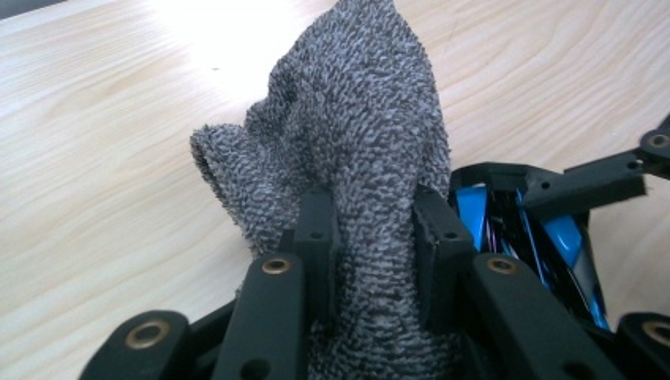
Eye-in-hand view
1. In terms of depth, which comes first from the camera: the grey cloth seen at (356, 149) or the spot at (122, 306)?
grey cloth seen at (356, 149)
